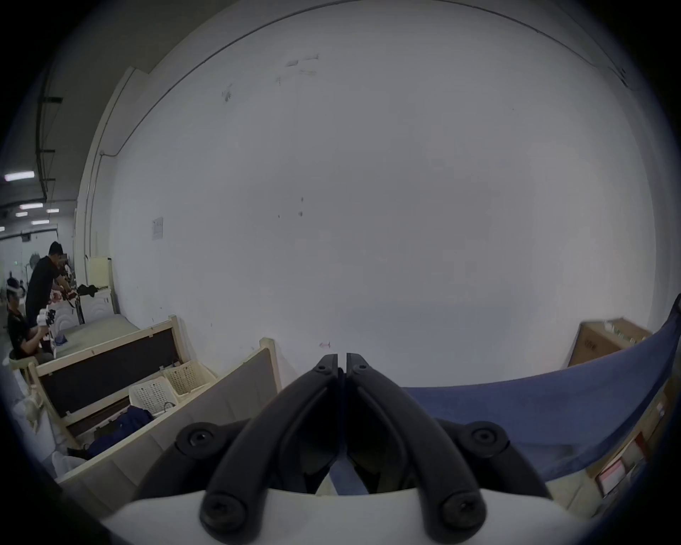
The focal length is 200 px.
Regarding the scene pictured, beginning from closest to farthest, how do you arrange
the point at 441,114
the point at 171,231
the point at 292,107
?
1. the point at 441,114
2. the point at 292,107
3. the point at 171,231

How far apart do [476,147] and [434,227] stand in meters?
0.37

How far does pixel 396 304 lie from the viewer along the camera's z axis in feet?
2.33

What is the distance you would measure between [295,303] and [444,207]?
0.68 m

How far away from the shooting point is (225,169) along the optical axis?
854mm

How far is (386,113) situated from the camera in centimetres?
61.3

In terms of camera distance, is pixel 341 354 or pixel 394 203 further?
pixel 341 354

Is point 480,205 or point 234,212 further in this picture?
point 234,212

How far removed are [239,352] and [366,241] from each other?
0.88m

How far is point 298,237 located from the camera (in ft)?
2.57

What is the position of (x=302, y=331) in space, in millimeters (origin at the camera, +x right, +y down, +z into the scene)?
(-166, 250, 832)

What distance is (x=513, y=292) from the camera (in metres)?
0.57

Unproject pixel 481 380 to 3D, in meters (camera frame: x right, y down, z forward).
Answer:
(0.597, 0.452, 0.641)

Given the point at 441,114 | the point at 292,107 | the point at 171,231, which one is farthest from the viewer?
the point at 171,231

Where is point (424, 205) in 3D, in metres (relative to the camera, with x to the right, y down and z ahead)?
(0.289, -0.235, 0.636)

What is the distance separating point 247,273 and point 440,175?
903 millimetres

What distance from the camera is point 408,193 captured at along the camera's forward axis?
2.117ft

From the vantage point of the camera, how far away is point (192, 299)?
1.04m

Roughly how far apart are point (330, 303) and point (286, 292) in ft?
0.66

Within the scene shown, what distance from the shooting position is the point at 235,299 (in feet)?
3.02

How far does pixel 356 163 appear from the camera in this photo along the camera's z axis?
67.9 centimetres

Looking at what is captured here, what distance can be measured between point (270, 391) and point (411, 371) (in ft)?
2.08
